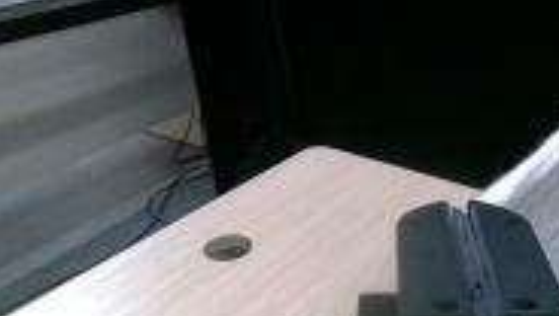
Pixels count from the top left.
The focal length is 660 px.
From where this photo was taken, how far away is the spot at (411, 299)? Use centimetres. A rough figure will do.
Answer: about 8 centimetres
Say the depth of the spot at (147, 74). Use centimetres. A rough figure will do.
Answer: about 202 centimetres
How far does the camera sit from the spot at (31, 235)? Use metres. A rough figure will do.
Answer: about 2.05 metres
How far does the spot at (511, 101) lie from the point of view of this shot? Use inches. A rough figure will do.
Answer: about 53 inches
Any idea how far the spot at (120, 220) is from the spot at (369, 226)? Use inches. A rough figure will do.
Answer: about 61 inches
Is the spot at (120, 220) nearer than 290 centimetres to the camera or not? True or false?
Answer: true
